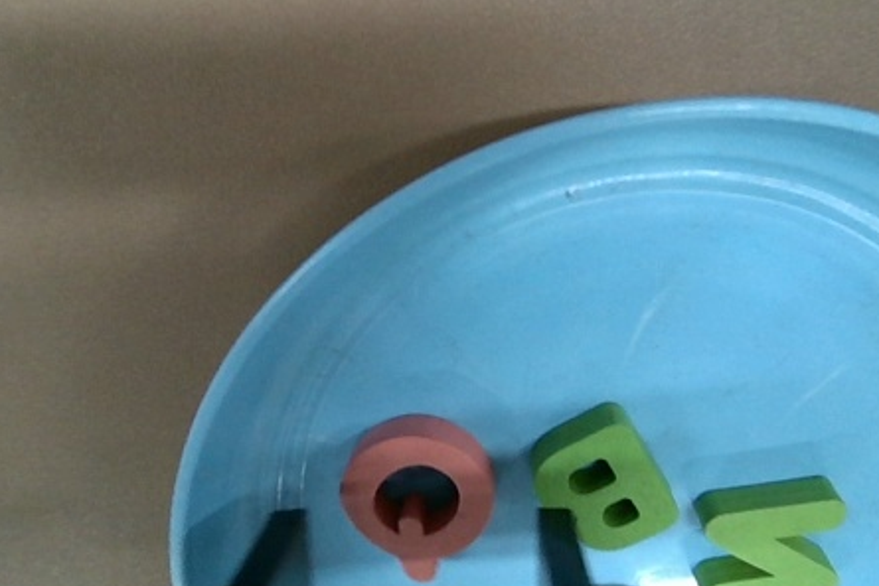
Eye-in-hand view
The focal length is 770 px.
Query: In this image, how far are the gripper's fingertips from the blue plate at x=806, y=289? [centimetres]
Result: 9.7
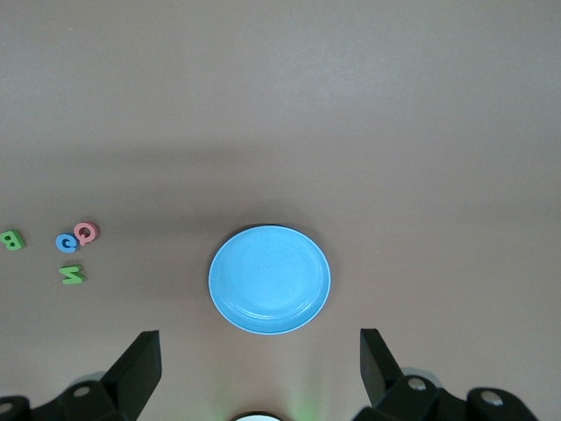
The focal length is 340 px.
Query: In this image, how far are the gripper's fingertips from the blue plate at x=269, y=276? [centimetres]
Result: 40.9
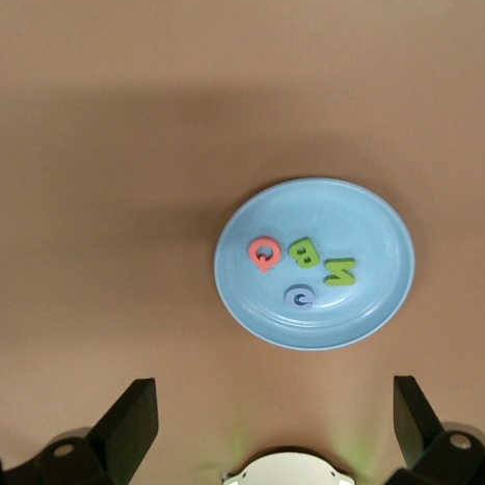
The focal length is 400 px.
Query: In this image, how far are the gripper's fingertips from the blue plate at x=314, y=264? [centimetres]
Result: 25.1
